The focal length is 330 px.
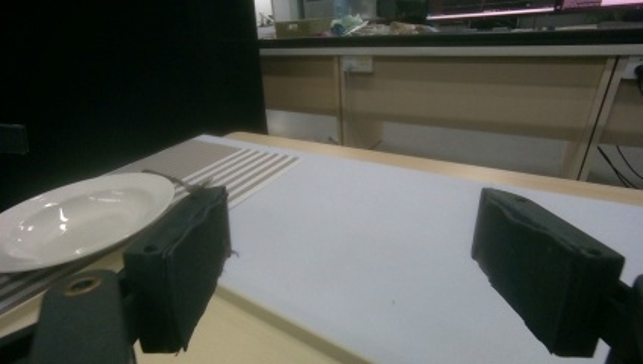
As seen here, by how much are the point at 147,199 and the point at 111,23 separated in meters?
0.452

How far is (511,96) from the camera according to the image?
4.463 ft

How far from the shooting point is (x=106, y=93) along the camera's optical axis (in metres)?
0.666

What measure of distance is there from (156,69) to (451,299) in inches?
30.62

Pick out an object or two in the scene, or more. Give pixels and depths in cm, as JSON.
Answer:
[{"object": "plate", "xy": [75, 217], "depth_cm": 42.5}]

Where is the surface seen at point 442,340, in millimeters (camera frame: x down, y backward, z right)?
(120, -249, 92)

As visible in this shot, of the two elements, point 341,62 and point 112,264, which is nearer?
point 112,264

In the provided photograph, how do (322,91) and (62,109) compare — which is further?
(322,91)

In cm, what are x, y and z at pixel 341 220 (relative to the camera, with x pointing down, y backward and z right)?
(4.8, -40.3, 2.6)

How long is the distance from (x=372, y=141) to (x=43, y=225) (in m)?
1.470

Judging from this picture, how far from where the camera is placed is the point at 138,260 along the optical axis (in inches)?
2.51

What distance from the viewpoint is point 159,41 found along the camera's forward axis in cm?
76.2

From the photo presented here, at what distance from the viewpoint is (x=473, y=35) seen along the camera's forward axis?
4.080ft

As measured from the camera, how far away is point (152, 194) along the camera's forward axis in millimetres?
437

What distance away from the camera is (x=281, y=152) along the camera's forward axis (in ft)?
2.033

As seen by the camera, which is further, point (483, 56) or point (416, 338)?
point (483, 56)

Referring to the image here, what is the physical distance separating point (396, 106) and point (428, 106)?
0.481ft

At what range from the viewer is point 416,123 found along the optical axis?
156.5 centimetres
